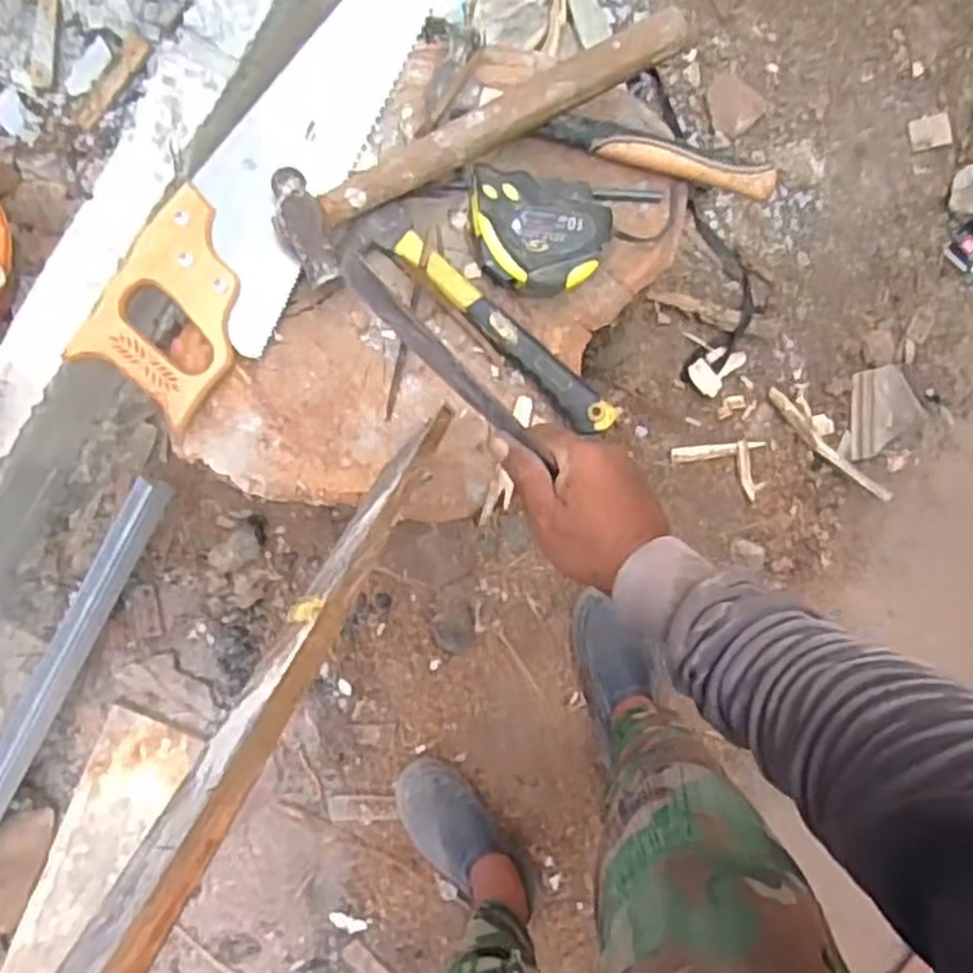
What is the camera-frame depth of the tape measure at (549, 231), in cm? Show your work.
Edge pixels: (470, 230), (612, 230)
Real span across the line of sight ≈ 11.1 cm
Span in the image = 612 − 470 = 142 px
Focal length ≈ 830 px
Distance from the camera = focal length × real span ÷ span in the image = 830 × 11.1 ÷ 142 = 64.9 cm
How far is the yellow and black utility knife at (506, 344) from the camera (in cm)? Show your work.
Edge pixels: (394, 242), (607, 429)
Real span across the line of sight ≈ 22.5 cm
Span in the image = √((607 − 394)² + (429 − 242)²) = 283 px
Distance from the camera = focal length × real span ÷ span in the image = 830 × 22.5 ÷ 283 = 66.0 cm
